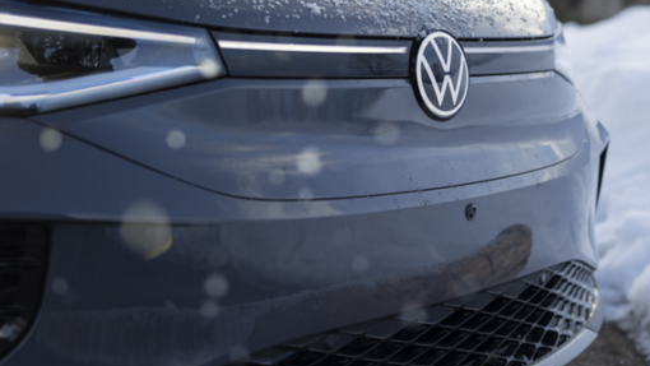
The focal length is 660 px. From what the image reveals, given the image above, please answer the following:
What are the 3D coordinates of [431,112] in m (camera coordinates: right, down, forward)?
(0.21, -0.14, 1.29)

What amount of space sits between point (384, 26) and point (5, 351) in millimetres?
834

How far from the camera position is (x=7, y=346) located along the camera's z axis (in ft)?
3.07

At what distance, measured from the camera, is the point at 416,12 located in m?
1.33

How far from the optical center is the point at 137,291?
983mm

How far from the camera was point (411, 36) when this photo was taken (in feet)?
4.19

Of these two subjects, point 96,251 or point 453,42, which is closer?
point 96,251

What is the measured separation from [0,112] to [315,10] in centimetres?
55

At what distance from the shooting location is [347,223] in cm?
113

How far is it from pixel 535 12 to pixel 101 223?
1.28m

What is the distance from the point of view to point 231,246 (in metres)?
1.03

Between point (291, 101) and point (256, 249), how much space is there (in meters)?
0.26

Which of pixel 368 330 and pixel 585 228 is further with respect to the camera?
pixel 585 228

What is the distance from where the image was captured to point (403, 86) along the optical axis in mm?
1262

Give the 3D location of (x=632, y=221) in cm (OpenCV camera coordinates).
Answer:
(140, 17, 302)

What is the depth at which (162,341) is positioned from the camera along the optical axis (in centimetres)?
101

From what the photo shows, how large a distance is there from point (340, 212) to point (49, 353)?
0.49 meters

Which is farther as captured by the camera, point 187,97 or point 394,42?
point 394,42

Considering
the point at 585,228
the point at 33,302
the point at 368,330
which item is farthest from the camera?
the point at 585,228

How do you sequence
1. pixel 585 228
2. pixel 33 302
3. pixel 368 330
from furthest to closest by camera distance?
1. pixel 585 228
2. pixel 368 330
3. pixel 33 302

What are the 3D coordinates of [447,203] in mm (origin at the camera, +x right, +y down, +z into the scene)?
(235, 39, 1264)

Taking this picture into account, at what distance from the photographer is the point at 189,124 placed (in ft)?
3.39

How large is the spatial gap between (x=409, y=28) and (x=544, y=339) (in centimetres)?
77
